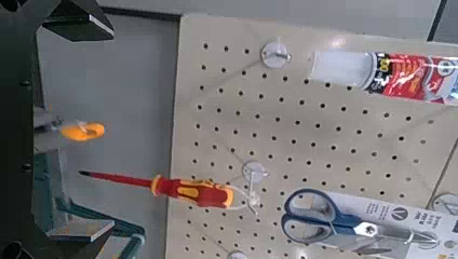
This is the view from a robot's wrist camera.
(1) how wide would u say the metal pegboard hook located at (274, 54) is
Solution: 3.5 centimetres.
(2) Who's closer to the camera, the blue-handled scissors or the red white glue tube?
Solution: The red white glue tube.
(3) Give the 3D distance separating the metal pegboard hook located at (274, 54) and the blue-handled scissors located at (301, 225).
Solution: 22.4 centimetres.
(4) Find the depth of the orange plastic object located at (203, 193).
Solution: 27.7 centimetres.
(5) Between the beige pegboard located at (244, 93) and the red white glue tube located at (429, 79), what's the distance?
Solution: 20.3 centimetres.
